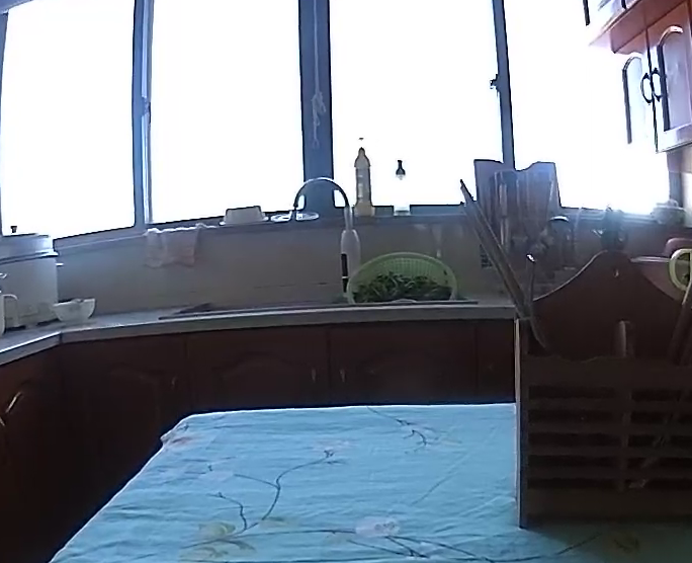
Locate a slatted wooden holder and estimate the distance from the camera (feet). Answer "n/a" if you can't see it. (619, 430), 1.4 ft
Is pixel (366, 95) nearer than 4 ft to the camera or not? No
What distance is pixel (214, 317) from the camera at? Its depth is about 5.1 ft.
